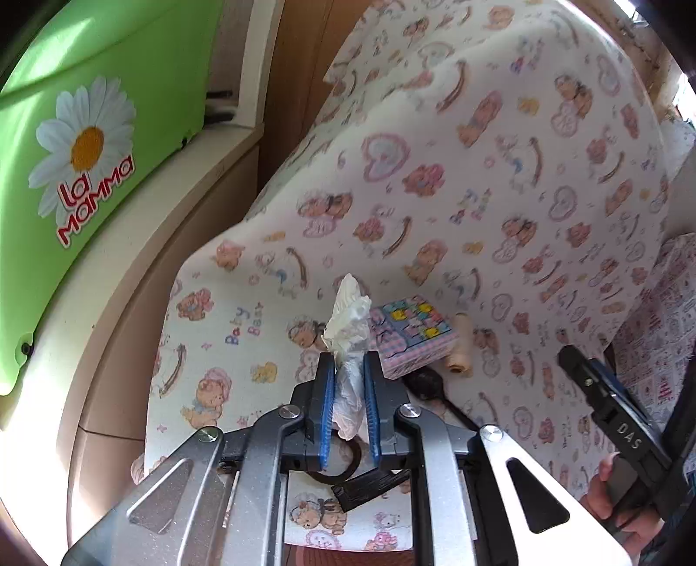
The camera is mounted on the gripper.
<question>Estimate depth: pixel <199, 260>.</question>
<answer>Maybe 20.1 cm.</answer>
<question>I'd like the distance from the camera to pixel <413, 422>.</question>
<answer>Pixel <413, 422> sits about 7.5 cm away.</answer>
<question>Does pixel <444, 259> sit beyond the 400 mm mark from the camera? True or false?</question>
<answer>false</answer>
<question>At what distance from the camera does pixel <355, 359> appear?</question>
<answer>Close to 11.8 cm.</answer>
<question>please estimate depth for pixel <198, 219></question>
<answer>26.6 cm, roughly.</answer>
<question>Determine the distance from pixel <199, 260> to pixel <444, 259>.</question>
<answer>21.4 cm</answer>
